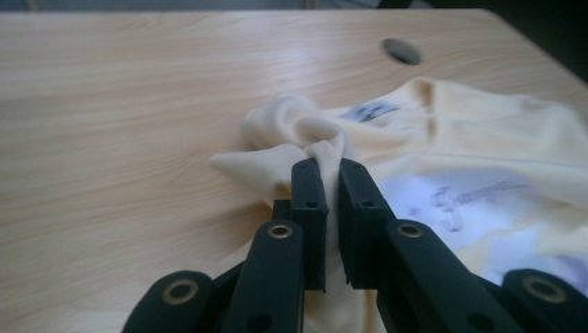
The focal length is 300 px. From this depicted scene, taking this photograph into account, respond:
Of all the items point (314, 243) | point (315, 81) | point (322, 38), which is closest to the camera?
point (314, 243)

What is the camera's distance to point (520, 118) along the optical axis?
253 millimetres

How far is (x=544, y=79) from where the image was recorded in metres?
0.381

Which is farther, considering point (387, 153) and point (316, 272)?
point (387, 153)

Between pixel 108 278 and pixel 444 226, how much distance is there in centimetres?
19.1

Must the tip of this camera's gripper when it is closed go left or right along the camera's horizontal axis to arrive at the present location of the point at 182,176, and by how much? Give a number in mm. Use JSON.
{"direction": "left", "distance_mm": 79}

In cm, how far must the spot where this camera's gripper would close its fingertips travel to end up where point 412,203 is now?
10.2

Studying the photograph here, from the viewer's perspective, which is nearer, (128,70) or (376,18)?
(128,70)

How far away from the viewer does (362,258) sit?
77 millimetres

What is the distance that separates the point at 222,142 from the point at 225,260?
0.271 ft

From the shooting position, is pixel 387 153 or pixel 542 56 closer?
pixel 387 153

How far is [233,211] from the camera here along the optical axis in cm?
18.1

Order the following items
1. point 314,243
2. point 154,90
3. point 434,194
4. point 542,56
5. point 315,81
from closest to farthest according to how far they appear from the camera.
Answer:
1. point 314,243
2. point 434,194
3. point 154,90
4. point 315,81
5. point 542,56

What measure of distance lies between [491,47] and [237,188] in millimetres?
403

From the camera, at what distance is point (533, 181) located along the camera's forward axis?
202 mm

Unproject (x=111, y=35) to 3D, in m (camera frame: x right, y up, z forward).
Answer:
(-0.149, 0.107, 0.244)

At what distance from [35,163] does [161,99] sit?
0.084 meters

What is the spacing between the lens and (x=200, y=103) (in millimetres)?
224

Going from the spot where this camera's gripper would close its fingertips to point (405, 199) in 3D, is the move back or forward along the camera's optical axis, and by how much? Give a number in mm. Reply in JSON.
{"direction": "forward", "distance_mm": 77}

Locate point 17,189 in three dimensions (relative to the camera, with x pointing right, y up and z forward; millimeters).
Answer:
(-148, -12, 160)

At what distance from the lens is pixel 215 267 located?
160 mm

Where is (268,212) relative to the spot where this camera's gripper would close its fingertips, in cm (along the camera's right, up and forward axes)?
(-2.5, -2.1, 7.1)

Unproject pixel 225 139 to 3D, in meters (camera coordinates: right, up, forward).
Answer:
(-0.048, 0.019, 0.210)

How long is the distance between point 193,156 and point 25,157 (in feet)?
0.300

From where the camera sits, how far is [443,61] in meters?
0.346

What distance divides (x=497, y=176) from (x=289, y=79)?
0.175 metres

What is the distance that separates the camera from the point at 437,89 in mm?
278
